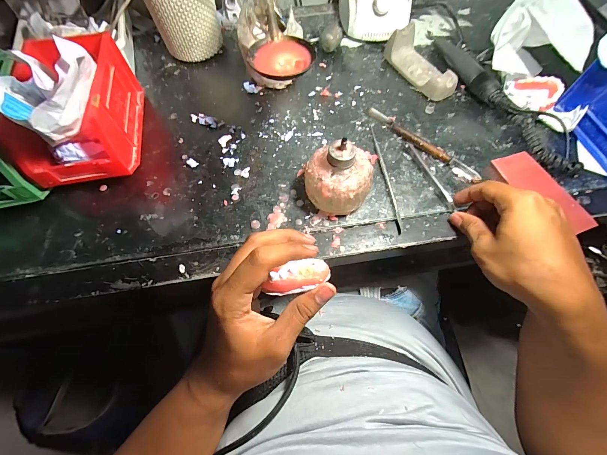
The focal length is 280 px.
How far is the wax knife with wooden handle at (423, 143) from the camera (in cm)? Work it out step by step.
Edges: (368, 108), (479, 182)
Actual size across the view: about 18.0 cm
Size in pixels = sqrt((479 - 368)^2 + (182 - 108)^2) = 133 px
Distance from the camera = focal length * actual size / size in pixels = 280 * 18.0 / 133 = 37.9 cm
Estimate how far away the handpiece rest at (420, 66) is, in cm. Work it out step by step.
Edges: (394, 31), (447, 97)
Actual size across the view: about 12.8 cm
Size in pixels = sqrt((447 - 394)^2 + (97 - 31)^2) = 85 px
Distance from the camera = focal length * actual size / size in pixels = 280 * 12.8 / 85 = 42.2 cm
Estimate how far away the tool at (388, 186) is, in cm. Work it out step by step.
Edges: (371, 126), (401, 233)
Actual size across the view: about 14.1 cm
Size in pixels = sqrt((401 - 371)^2 + (233 - 126)^2) = 111 px
Distance from the camera = focal length * actual size / size in pixels = 280 * 14.1 / 111 = 35.6 cm
